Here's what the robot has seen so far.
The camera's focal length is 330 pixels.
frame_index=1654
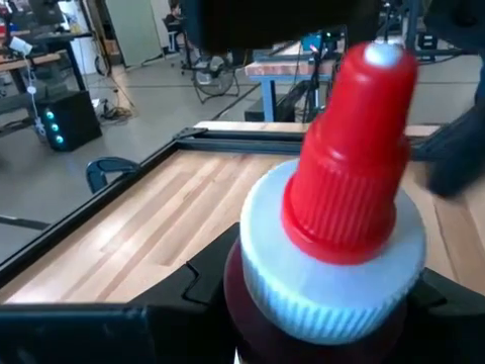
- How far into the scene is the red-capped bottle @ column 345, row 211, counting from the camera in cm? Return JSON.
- {"value_cm": 5.3}
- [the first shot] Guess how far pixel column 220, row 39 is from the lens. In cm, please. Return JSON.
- {"value_cm": 4.4}
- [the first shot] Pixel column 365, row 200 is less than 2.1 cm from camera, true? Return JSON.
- {"value": false}
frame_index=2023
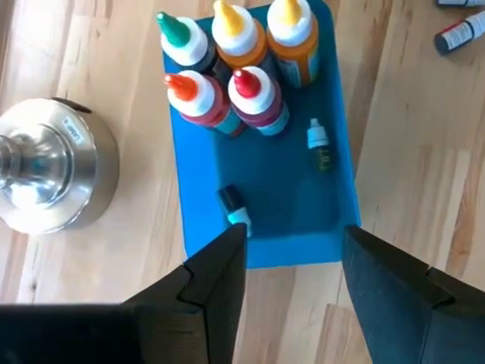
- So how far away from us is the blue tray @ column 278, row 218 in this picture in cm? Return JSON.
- {"value_cm": 28.1}
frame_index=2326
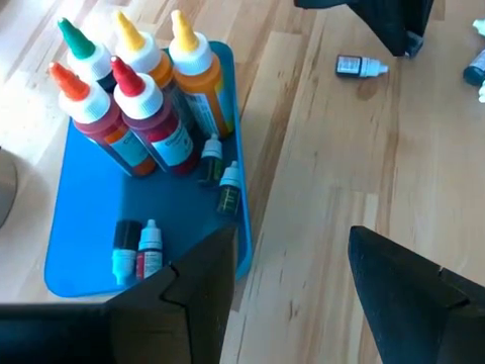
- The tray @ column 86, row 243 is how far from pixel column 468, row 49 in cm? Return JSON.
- {"value_cm": 38.0}
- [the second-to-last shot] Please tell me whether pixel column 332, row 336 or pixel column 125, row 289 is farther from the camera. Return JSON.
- {"value": "pixel column 125, row 289"}
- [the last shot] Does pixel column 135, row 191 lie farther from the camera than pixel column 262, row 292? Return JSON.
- {"value": true}
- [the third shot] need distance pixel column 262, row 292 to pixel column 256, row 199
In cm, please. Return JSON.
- {"value_cm": 7.5}
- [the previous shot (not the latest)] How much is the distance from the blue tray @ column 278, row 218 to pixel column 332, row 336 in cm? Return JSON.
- {"value_cm": 11.4}
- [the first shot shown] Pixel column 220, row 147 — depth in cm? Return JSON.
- {"value_cm": 70.2}
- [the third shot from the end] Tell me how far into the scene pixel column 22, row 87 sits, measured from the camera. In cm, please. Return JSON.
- {"value_cm": 329.6}
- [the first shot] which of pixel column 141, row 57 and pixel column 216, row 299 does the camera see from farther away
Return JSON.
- {"value": "pixel column 141, row 57"}
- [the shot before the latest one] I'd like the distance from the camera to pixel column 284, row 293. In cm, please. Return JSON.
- {"value_cm": 29.0}
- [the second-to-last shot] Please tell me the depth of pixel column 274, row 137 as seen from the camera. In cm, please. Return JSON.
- {"value_cm": 28.0}
